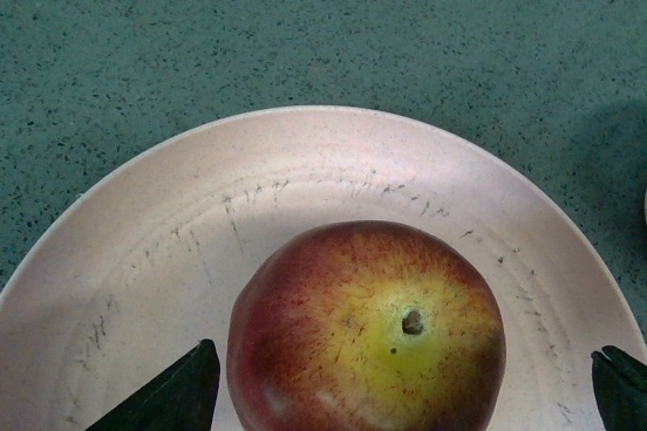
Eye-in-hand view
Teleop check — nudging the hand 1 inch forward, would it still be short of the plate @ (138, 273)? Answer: yep
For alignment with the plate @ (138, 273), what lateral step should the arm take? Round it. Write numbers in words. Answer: left four inches
